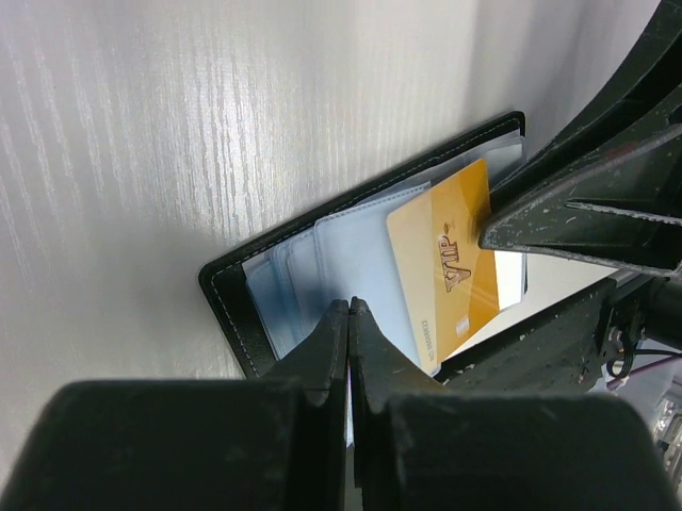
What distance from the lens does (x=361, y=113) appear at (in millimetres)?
140

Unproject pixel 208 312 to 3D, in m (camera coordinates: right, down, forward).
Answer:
(-0.043, 0.017, 0.128)

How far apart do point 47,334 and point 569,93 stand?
245 millimetres

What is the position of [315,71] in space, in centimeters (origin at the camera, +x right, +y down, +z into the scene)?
(-0.9, -5.5, 12.5)

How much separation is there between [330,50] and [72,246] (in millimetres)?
90

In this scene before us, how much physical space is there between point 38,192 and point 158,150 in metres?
0.028

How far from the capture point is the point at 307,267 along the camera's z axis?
0.141 m

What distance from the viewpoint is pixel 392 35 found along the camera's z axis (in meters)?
0.137

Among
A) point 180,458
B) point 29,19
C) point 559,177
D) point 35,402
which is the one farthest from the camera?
point 559,177

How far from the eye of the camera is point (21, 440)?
107 mm

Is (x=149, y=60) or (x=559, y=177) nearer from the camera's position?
(x=149, y=60)

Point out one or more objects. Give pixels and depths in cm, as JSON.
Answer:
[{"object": "orange-yellow credit card", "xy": [453, 265], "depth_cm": 17.4}]

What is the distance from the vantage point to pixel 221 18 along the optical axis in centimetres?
10.4

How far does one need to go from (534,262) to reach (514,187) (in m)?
0.094

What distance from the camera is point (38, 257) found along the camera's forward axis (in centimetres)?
9.6

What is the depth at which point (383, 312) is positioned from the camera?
0.534ft

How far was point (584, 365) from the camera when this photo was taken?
362 mm

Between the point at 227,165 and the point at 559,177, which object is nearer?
the point at 227,165
